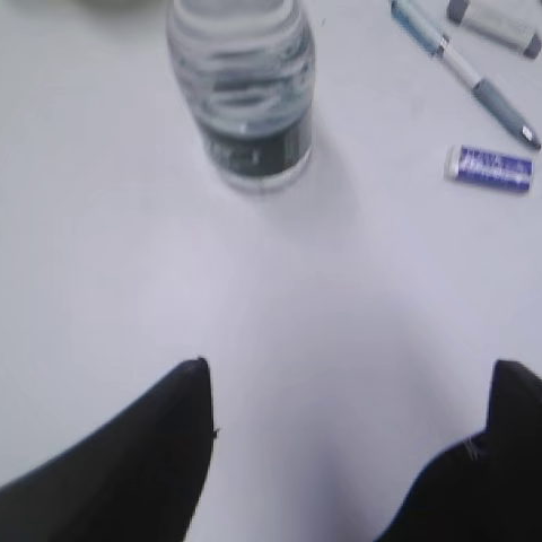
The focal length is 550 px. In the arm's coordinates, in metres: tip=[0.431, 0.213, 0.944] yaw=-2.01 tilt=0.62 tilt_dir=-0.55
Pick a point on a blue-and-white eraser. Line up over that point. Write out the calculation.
Blue-and-white eraser: at (489, 166)
Going straight down, the gripper lands at: (318, 398)
Gap right in the picture ≈ 0.098 m
Gap up in the picture ≈ 0.131 m
Picture right, in the arm's axes = (cos(yaw), sin(yaw)) = (cos(-2.01), sin(-2.01)) = (-0.425, -0.905)
Picture up, in the arm's axes = (-sin(yaw), cos(yaw)) = (0.905, -0.425)
Move = gap right * picture right + gap up * picture up = 0.098 * (-0.425, -0.905) + 0.131 * (0.905, -0.425) = (0.077, -0.144) m
New position = tip + move = (0.431, 0.213) + (0.077, -0.144) = (0.508, 0.069) m
Distance to move = sqrt(0.077^2 + (-0.144)^2) = 0.163 m
Lined up to begin with (within 0.02 m)? 0.163 >= 0.02, so no
